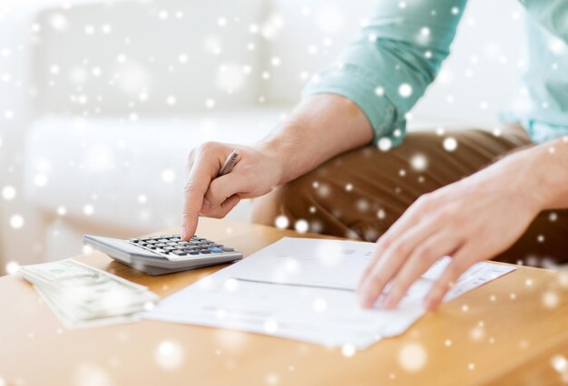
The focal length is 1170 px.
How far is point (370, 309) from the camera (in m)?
1.019
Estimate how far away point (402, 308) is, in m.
1.026
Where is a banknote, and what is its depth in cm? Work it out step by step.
Position in the image: (88, 294)
Edges: (19, 270), (150, 306)
Span in pixels = sqrt((150 - 19)**2 + (306 - 270)**2) = 136 px
Actual span ~ 12.4 cm
Distance from the camera = focal length * actual span / span in pixels = 1170 * 12.4 / 136 = 106.7 cm
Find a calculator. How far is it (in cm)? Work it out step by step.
Position in the image: (164, 253)
Edges: (83, 240), (240, 256)
Span in pixels = sqrt((240 - 83)**2 + (256 - 240)**2) = 158 px
Actual span ~ 15.8 cm
Distance from the camera = focal length * actual span / span in pixels = 1170 * 15.8 / 158 = 117.0 cm
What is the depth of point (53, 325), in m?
1.017
